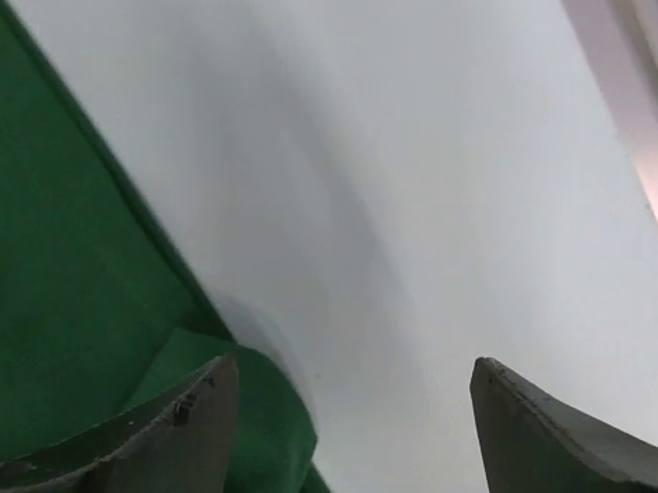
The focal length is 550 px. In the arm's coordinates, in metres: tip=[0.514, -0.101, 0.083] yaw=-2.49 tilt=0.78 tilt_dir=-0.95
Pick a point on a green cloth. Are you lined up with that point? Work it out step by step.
Green cloth: pixel (55, 312)
Going straight down, the gripper lands at: (351, 335)
Offset right in the image ≈ -0.111 m
Offset up in the image ≈ 0.010 m
Image right, in the arm's axes = (cos(yaw), sin(yaw)) = (cos(-2.49), sin(-2.49)) = (-0.795, -0.606)
Image up, in the arm's axes = (-sin(yaw), cos(yaw)) = (0.606, -0.795)
Move = offset right · image right + offset up · image up = -0.111 · (-0.795, -0.606) + 0.010 · (0.606, -0.795) = (0.094, 0.059) m
Goal = tip + move = (0.514, -0.101) + (0.094, 0.059) = (0.608, -0.042) m
Distance to move = √(0.094² + 0.059²) = 0.111 m
Lined up (within 0.02 m)? 0.111 ≥ 0.02, so no
